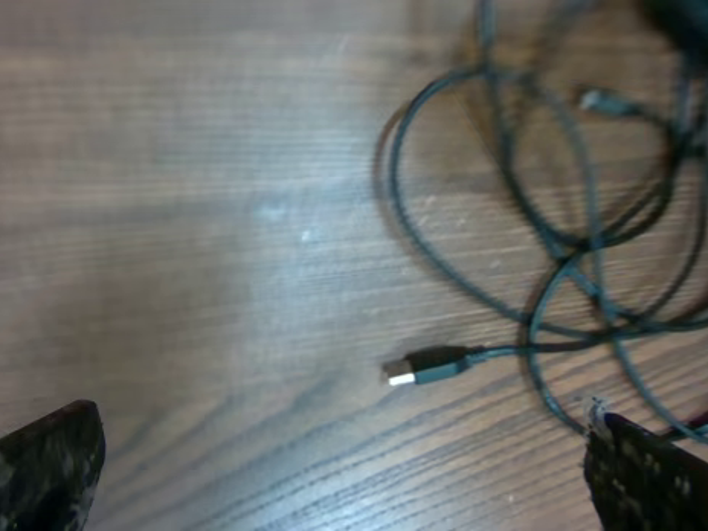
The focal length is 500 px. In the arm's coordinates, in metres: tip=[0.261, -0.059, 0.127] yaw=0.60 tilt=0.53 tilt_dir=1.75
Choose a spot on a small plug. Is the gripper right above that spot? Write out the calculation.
Small plug: at (431, 365)
Going straight down, the gripper lands at: (279, 333)
Offset right in the picture ≈ 0.075 m
Offset up in the picture ≈ -0.018 m
Picture right, in the arm's axes = (cos(yaw), sin(yaw)) = (cos(0.60), sin(0.60)) = (0.825, 0.565)
Picture up, in the arm's axes = (-sin(yaw), cos(yaw)) = (-0.565, 0.825)
Move = offset right × picture right + offset up × picture up = 0.075 × (0.825, 0.565) + (-0.018) × (-0.565, 0.825) = (0.072, 0.028) m
Goal = tip + move = (0.261, -0.059) + (0.072, 0.028) = (0.333, -0.031) m
Distance to move = √(0.072² + 0.028²) = 0.077 m
Lined up (within 0.02 m)? 0.077 ≥ 0.02, so no
